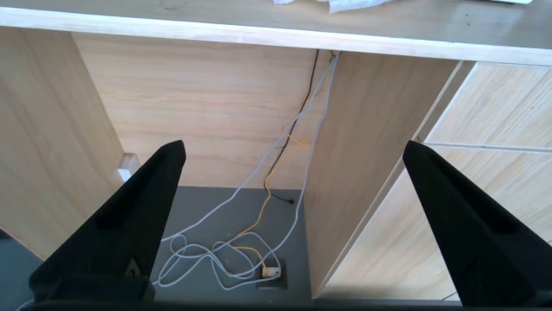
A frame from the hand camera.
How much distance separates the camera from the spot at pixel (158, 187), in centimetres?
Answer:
9.4 cm
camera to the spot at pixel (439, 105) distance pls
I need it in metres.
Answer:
0.357 m
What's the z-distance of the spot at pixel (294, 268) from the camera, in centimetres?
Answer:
111.6 cm
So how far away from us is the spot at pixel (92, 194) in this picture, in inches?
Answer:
36.6 in
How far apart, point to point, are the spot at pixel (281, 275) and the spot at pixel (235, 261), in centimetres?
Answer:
18.4 cm
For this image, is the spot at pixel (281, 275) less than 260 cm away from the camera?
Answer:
yes
